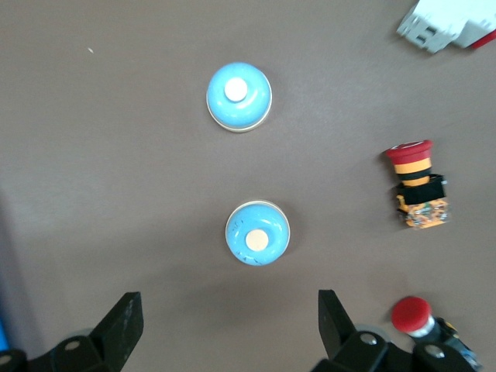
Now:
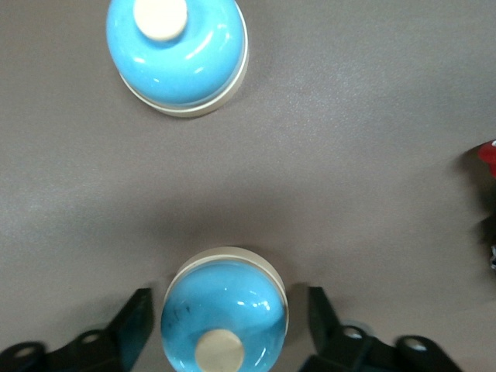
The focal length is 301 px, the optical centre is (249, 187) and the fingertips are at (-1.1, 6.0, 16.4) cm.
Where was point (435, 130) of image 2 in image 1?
[367, 140]
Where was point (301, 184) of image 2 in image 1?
[297, 167]
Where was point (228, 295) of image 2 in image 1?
[260, 217]
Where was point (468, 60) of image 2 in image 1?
[383, 105]
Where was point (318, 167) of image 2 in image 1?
[306, 159]
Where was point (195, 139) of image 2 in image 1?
[243, 143]
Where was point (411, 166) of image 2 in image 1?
[355, 158]
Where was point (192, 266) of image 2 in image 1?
[244, 205]
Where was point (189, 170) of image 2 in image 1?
[240, 159]
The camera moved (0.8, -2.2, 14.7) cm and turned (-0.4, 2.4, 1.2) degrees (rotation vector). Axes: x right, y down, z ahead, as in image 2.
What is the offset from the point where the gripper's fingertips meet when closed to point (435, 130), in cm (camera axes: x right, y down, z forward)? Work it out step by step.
In image 1: (367, 140)
Lens distortion: small
Corrected for the turn = (367, 140) rotated by (0.4, -2.4, -1.2) degrees = (352, 136)
Parallax in x = 352 - 435 = -83 px
Pixels from centre = 352 - 249 = 103 px
Depth = (focal length * move right - pixels from centre * move ahead) / parallax = (301 * 0.8 - 103 * 14.7) / (-83) = (240.8 - 1514.1) / (-83) = -1273.3 / (-83) = 15.3 cm
Right of the camera = (x - centre x) * depth / focal length = (435 - 249) * 15.3 / 301 = 9.5 cm
Down from the camera = (y - centre y) * depth / focal length = (130 - 187) * 15.3 / 301 = -2.9 cm
From the fingertips = (right, down, depth) - fingertips = (9.5, -2.9, 15.3) - (-1.1, 6.0, 16.4) = (10.6, -8.9, -1.1) cm
Would the fingertips close on that exact spot? no
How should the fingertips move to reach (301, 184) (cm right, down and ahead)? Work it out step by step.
In image 1: (297, 167)
Lens distortion: small
Corrected for the turn = (297, 167) rotated by (0.4, -2.4, -1.2) degrees = (284, 164)
Parallax in y = 164 - 184 = -20 px
Pixels from centre = 164 - 187 = -23 px
Depth = (focal length * move down - pixels from centre * move ahead) / parallax = (301 * (-2.2) - (-23) * 14.7) / (-20) = (-662.2 - (-338.1)) / (-20) = -324.1 / (-20) = 16.2 cm
Right of the camera = (x - centre x) * depth / focal length = (301 - 249) * 16.2 / 301 = 2.8 cm
Down from the camera = (y - centre y) * depth / focal length = (184 - 187) * 16.2 / 301 = -0.2 cm
From the fingertips = (right, down, depth) - fingertips = (2.8, -0.2, 16.2) - (-1.1, 6.0, 16.4) = (3.9, -6.2, -0.2) cm
Would the fingertips close on that exact spot? no
